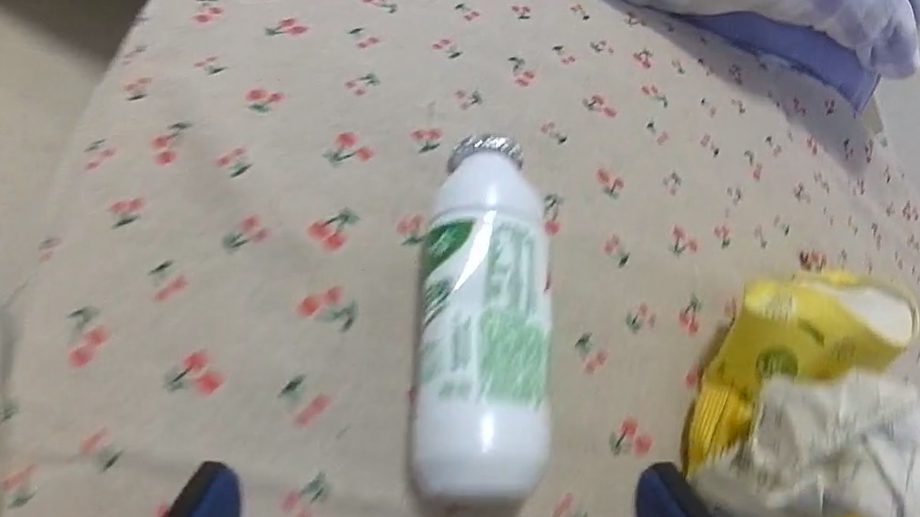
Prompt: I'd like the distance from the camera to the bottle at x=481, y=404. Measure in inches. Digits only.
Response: 5.7

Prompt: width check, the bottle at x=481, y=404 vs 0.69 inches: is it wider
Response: yes

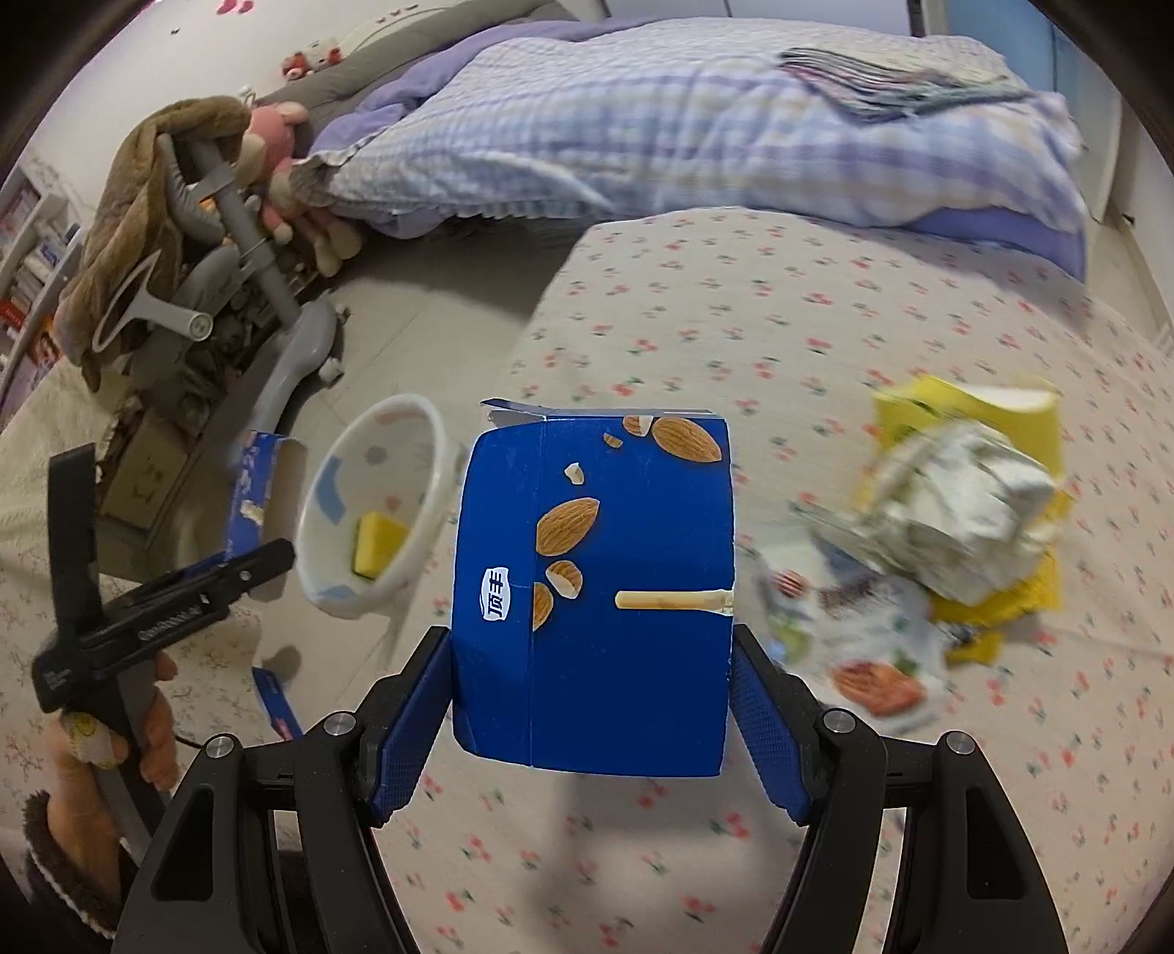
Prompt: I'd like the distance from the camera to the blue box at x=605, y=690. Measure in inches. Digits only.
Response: 4.0

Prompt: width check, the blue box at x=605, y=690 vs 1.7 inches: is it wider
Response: yes

